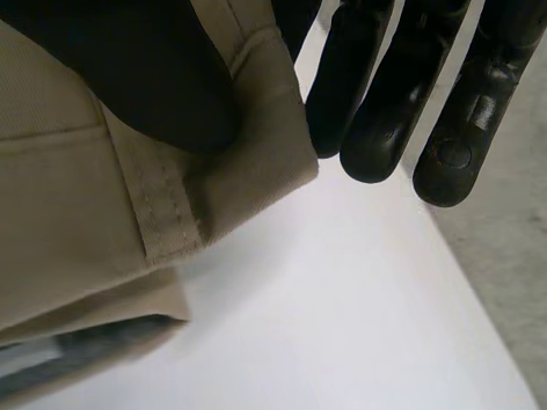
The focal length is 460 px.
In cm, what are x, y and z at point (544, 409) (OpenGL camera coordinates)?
(34.7, -26.3, -56.6)

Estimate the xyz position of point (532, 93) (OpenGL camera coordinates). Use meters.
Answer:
(0.291, 0.125, -0.489)

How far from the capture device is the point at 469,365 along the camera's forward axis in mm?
476

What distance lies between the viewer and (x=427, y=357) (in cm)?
42.0

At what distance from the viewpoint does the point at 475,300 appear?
1.811ft

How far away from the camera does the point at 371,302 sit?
1.273ft

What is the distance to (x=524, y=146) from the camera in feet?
1.66

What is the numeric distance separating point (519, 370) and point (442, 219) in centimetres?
21.9

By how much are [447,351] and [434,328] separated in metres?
0.03

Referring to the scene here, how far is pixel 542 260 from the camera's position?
525 mm

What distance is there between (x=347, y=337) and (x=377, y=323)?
4.6cm

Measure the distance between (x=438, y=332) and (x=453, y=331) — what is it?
35 mm

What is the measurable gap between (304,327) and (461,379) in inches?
9.17

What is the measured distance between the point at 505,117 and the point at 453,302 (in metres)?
0.22

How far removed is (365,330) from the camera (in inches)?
14.51

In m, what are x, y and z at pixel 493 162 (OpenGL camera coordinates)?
(0.262, 0.050, -0.526)

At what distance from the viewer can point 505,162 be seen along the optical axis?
51.9cm

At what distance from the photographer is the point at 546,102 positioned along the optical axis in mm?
484
